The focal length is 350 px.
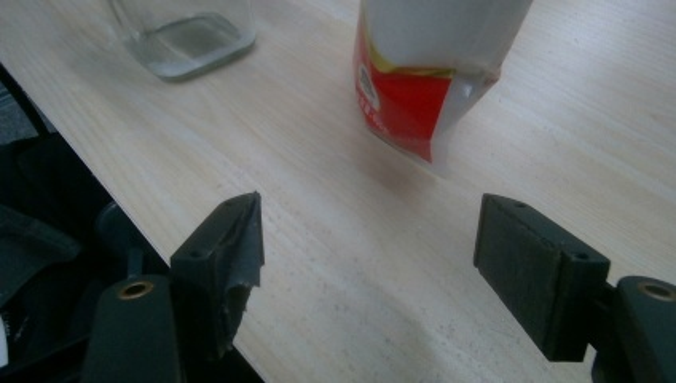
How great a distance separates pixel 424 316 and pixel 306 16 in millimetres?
225

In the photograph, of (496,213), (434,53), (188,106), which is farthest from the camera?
(188,106)

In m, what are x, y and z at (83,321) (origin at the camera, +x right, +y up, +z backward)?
(-0.162, -0.083, -0.220)

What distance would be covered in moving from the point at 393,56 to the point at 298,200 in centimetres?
7.7

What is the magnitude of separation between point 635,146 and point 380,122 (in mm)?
151

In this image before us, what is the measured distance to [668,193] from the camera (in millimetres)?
176

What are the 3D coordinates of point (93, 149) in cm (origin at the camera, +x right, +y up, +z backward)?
(-12.9, 2.2, -18.2)

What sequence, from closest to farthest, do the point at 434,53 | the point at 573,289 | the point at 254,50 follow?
1. the point at 573,289
2. the point at 434,53
3. the point at 254,50

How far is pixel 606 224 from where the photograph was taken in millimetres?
165

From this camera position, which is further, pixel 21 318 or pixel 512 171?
pixel 21 318

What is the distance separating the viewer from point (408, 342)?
13.3 centimetres

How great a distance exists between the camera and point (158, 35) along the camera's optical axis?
0.236 meters

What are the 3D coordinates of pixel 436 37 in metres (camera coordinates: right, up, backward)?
(0.033, 0.052, -0.117)

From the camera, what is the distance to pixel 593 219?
166mm

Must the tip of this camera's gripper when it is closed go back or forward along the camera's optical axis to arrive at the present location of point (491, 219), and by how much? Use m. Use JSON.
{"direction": "back", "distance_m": 0.019}

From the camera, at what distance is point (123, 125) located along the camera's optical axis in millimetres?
193

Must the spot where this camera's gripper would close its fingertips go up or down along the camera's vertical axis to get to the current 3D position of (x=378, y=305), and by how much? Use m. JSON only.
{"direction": "down", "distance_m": 0.040}

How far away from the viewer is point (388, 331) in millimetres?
135

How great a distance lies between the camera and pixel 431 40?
0.390 feet

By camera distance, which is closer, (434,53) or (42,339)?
(434,53)

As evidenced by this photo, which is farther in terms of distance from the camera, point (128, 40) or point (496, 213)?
point (128, 40)

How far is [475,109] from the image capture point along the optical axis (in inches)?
8.13

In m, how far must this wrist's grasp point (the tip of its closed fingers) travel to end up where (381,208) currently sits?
0.055

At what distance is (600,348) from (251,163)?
15.4cm

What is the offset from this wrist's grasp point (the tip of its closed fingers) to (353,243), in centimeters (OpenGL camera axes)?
(-0.2, -1.7, -4.3)

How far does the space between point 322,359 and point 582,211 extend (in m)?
0.142

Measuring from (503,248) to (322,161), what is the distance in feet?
0.360
